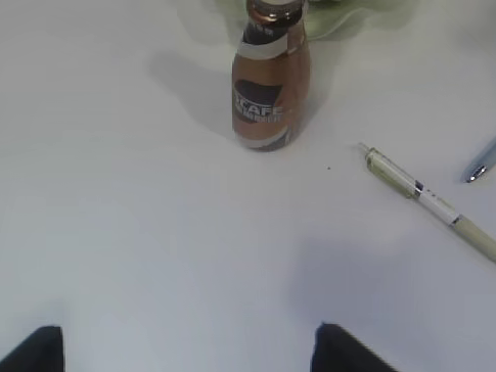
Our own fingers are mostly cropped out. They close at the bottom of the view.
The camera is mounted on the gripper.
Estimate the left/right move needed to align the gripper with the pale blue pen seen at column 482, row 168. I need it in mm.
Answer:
233 mm right
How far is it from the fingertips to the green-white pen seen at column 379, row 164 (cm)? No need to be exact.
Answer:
34 cm
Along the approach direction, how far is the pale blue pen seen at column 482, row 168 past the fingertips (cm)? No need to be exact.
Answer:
29 cm
